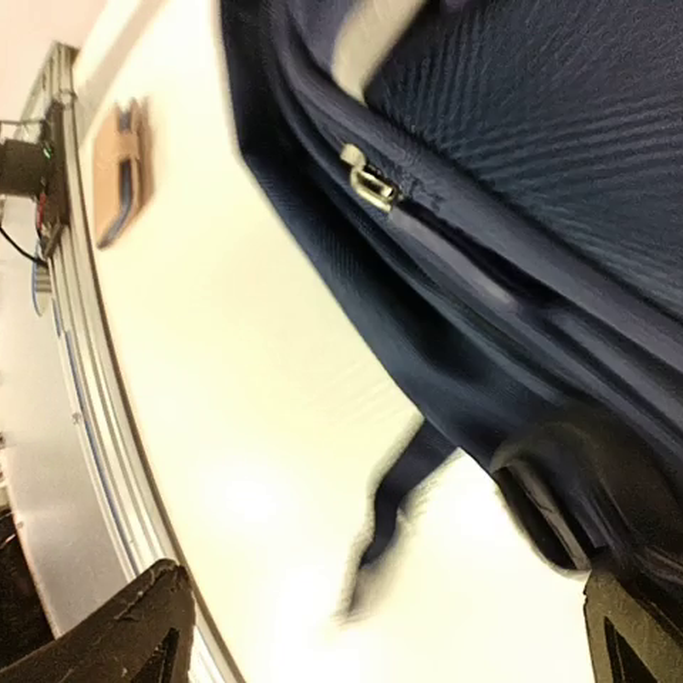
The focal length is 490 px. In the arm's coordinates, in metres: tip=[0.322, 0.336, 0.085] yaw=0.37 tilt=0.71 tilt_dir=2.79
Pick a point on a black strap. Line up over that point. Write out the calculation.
Black strap: at (427, 448)
Where the gripper would land: (537, 476)
Error right in the picture ≈ -0.044 m
Error up in the picture ≈ 0.008 m
Picture right, in the arm's axes = (cos(yaw), sin(yaw)) = (cos(0.37), sin(0.37)) = (0.932, 0.362)
Picture up, in the arm's axes = (-sin(yaw), cos(yaw)) = (-0.362, 0.932)
Move = error right × picture right + error up × picture up = -0.044 × (0.932, 0.362) + 0.008 × (-0.362, 0.932) = (-0.044, -0.008) m
New position = tip + move = (0.322, 0.336) + (-0.044, -0.008) = (0.278, 0.328) m
Length of the move = √((-0.044)² + (-0.008)²) = 0.045 m
Lined up to begin with (within 0.02 m)? 0.045 ≥ 0.02, so no
